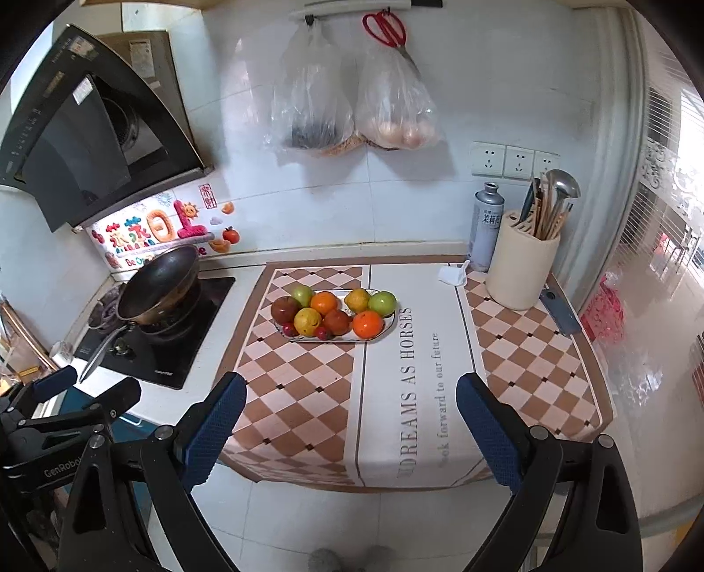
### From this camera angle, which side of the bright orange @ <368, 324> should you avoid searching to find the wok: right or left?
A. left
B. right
B.

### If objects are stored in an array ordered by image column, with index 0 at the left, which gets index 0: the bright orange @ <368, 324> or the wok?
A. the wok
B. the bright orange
A.

